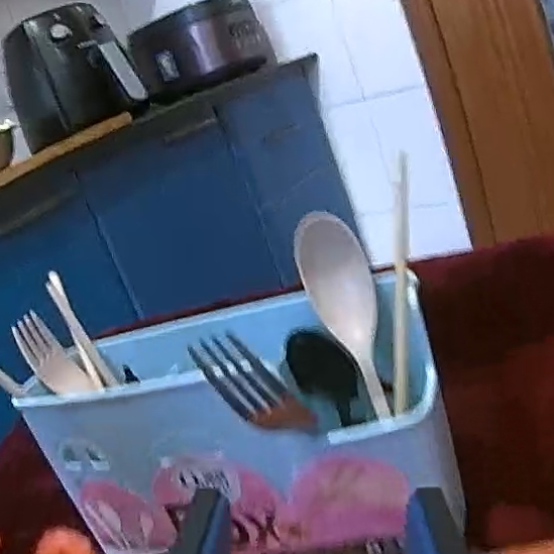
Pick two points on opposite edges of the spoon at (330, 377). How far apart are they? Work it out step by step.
Real span ≈ 4.0 cm
Edge pixels: (287, 339), (355, 398)
Span in pixels = √((355 − 287)² + (398 − 339)²) = 90 px
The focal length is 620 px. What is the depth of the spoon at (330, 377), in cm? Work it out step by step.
Distance = focal length × real span ÷ span in pixels = 620 × 4.0 ÷ 90 = 27.6 cm
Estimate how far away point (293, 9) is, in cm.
135.6
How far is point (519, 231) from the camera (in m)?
1.429
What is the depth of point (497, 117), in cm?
129.8
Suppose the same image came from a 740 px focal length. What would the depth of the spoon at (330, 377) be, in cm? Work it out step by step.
Distance = focal length × real span ÷ span in pixels = 740 × 4.0 ÷ 90 = 32.9 cm
